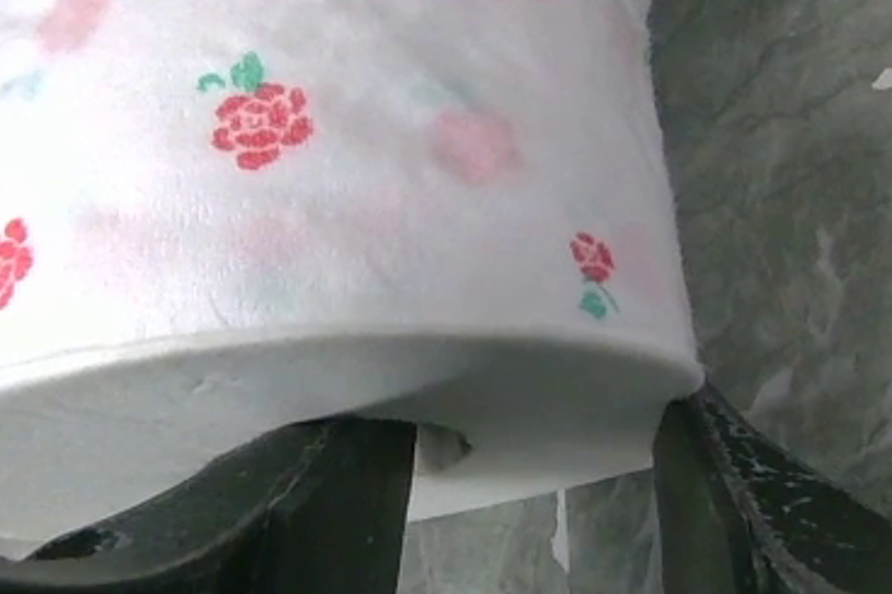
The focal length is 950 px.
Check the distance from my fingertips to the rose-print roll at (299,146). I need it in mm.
Around 69 mm to the rose-print roll at (299,146).
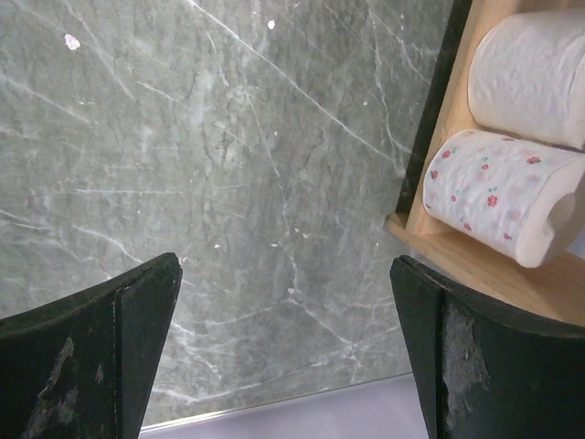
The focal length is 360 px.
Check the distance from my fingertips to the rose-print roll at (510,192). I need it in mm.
Around 243 mm to the rose-print roll at (510,192).
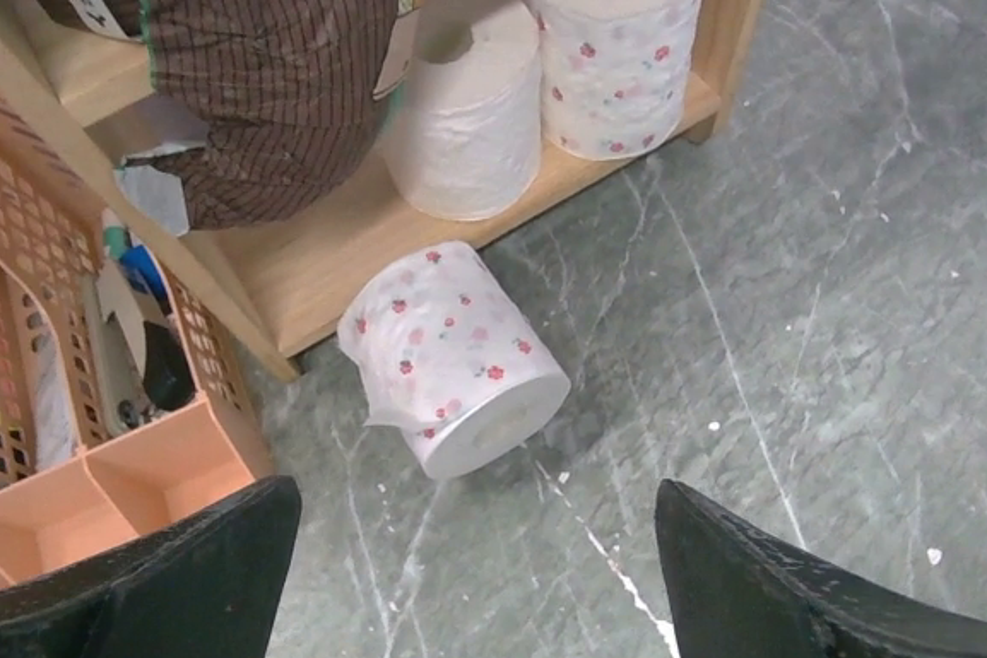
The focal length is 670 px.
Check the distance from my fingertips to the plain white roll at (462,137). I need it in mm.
Around 311 mm to the plain white roll at (462,137).
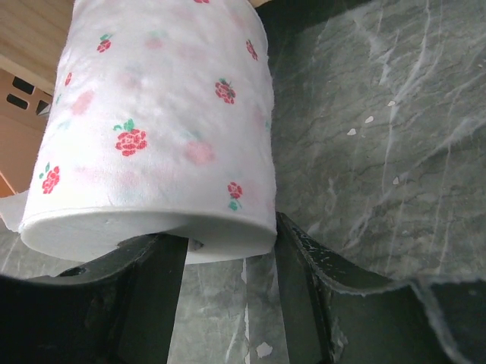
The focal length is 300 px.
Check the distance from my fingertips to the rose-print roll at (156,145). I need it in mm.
Around 68 mm to the rose-print roll at (156,145).
